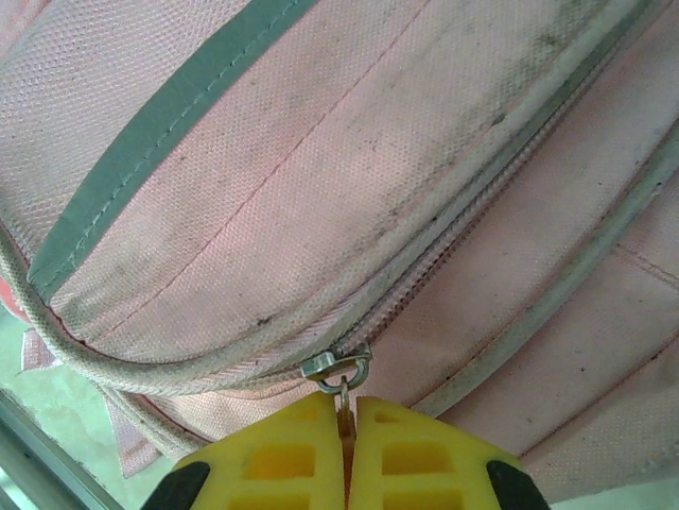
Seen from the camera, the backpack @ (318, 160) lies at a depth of 9.3 cm.
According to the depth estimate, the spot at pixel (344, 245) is 9.1 cm from the camera.
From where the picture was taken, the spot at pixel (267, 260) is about 9.4 cm away.
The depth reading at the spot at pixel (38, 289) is 10.2 cm.
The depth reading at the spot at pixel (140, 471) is 22.0 cm.
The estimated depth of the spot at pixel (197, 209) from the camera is 9.7 cm.
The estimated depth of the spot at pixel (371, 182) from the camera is 9.0 cm.
